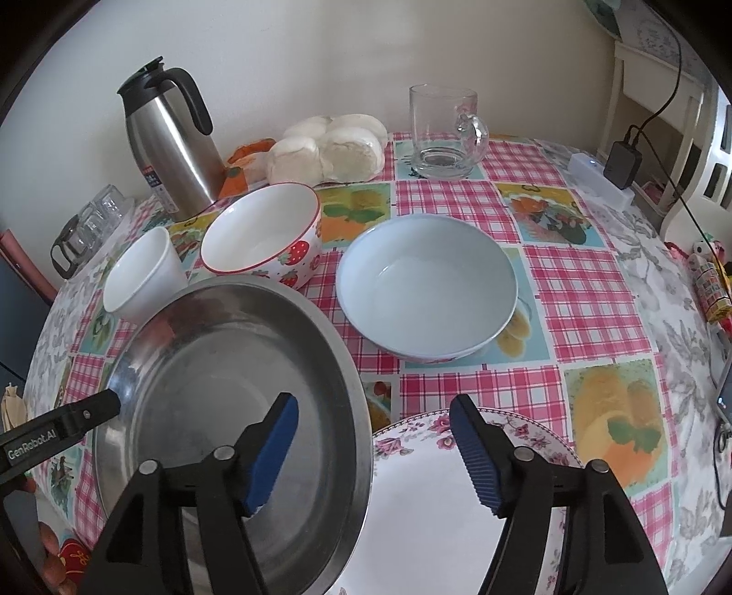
**What distance separates the pale blue bowl near (430,284) from the camera? No need to be exact.**
Its depth is about 20 centimeters.

**Would you say the floral plate near (412,527) sits under 30 centimeters away from the camera? Reply YES or NO.**
YES

**checking depth order, the spot at (556,206) or the spot at (540,323) nearer the camera?**
The spot at (540,323) is the nearer one.

**Please report the distance between the lens and the spot at (334,358). No need to be exact.**
Depth: 14 centimeters.

**Estimate how far from the lens the strawberry-patterned bowl near (261,234) is. No need to be exact.**
Its depth is about 26 centimeters.

**How far do you reckon the strawberry-patterned bowl near (261,234) is from the pale blue bowl near (430,284)? No need to be exact.**
That's roughly 18 centimeters.

